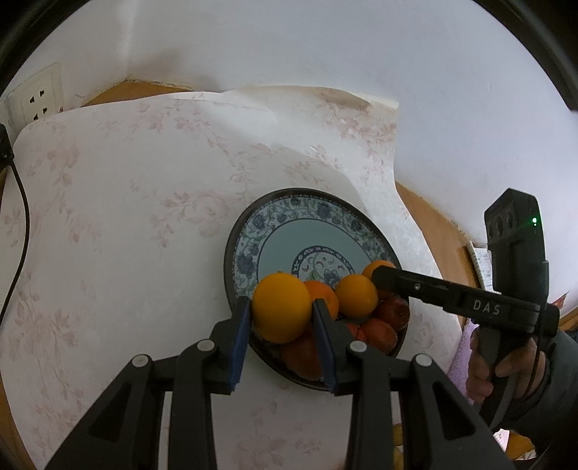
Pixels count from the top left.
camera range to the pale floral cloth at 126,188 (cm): 15.4
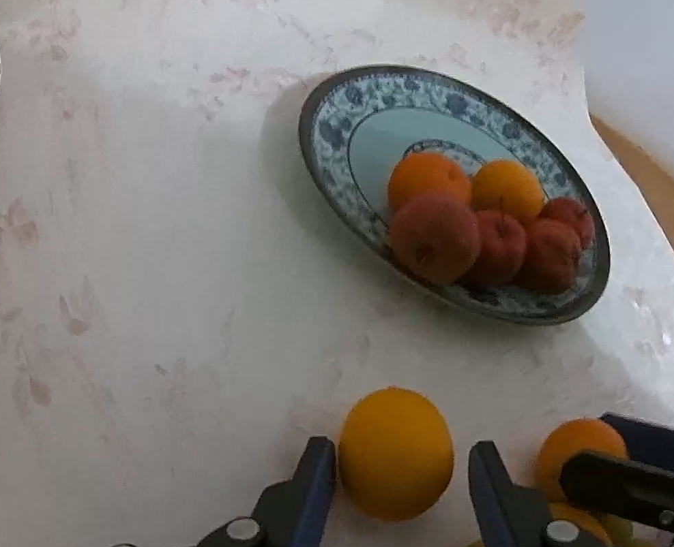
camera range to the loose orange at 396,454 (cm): 10.0
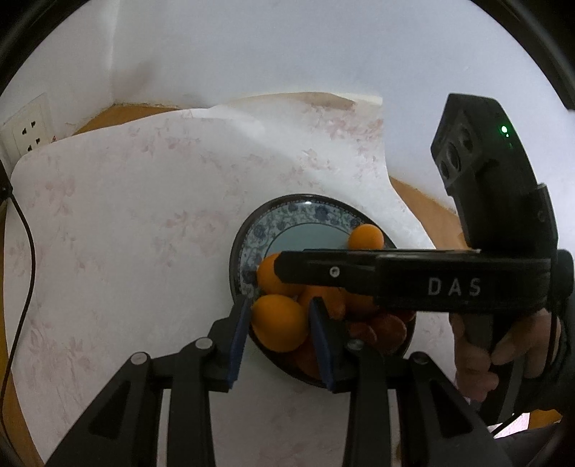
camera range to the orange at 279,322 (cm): 11.2
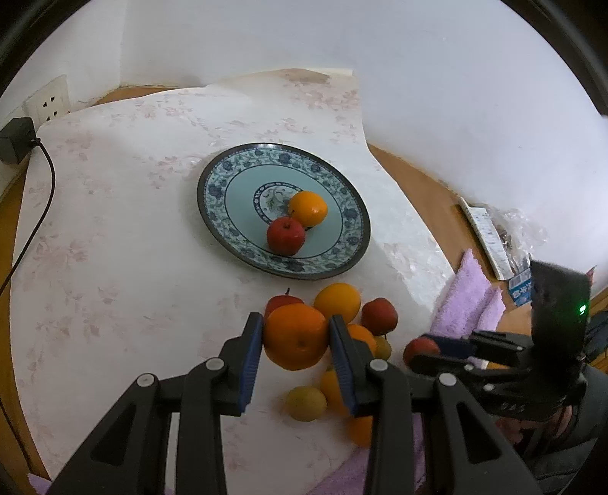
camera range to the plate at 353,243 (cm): 23.2
